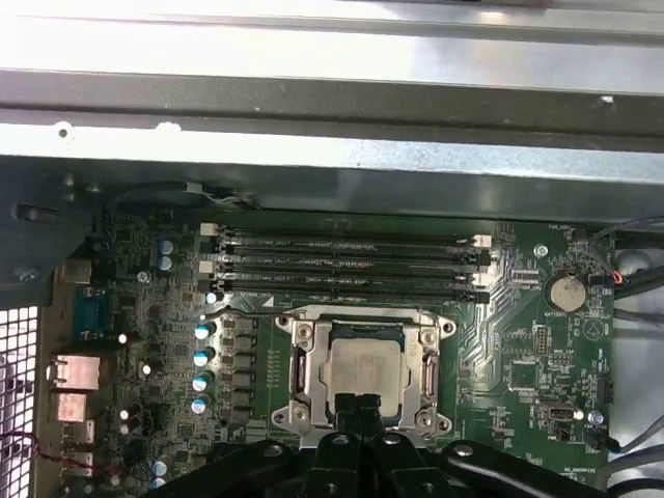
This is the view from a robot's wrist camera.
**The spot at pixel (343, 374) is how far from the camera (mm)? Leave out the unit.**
227

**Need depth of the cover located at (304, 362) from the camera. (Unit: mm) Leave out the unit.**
229

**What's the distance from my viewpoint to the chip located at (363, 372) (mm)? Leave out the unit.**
227

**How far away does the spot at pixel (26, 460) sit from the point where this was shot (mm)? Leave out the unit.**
196

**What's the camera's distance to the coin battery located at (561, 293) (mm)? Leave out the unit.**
230

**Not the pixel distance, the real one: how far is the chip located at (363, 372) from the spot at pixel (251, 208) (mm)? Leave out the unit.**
112

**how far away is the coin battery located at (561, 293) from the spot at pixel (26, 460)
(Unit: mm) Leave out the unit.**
289

